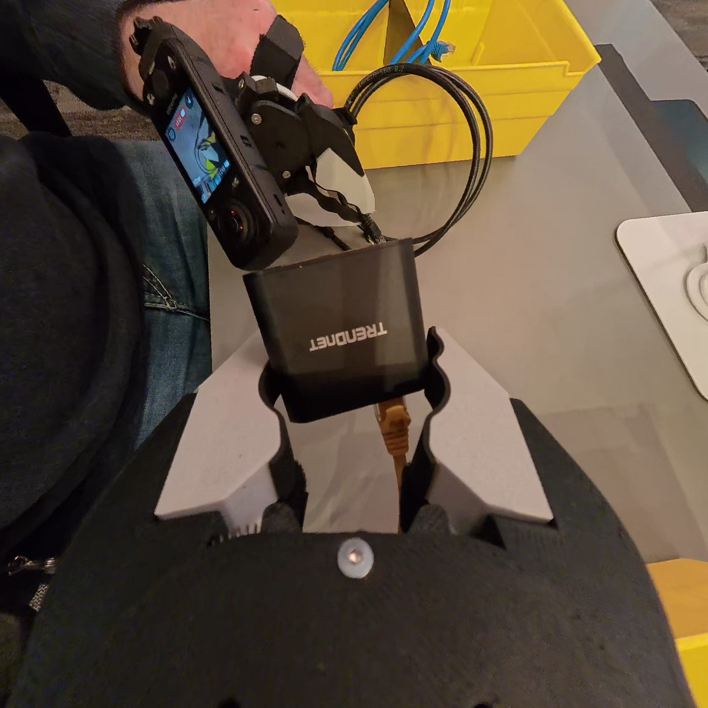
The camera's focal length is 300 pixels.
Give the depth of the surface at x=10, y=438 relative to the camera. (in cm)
17.1
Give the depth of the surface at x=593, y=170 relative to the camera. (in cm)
37.8
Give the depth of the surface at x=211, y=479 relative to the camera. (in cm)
6.5
